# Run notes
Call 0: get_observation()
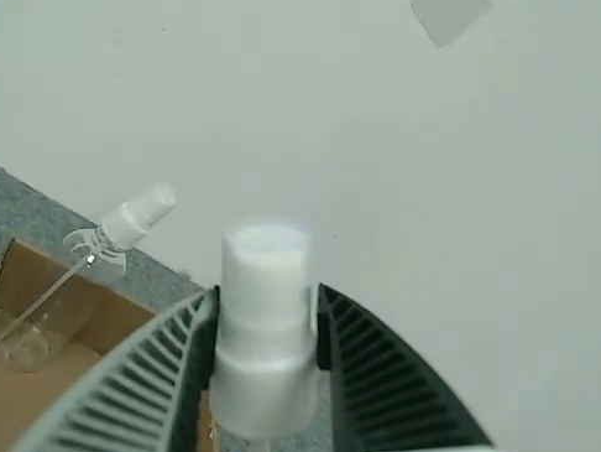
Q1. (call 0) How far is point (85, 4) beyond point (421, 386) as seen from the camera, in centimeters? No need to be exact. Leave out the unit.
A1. 33

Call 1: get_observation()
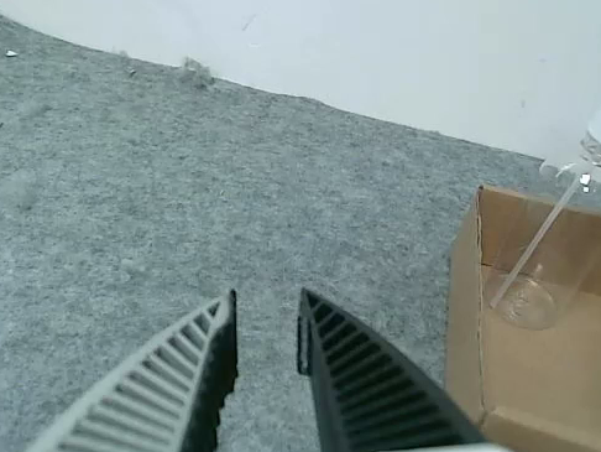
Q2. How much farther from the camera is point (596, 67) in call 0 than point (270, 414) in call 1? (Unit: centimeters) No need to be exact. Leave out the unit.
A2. 31

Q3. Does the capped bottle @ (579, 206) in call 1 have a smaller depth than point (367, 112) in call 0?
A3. yes

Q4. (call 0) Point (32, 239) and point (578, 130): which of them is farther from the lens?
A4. point (578, 130)

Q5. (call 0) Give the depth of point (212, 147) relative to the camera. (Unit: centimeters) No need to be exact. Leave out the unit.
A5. 52

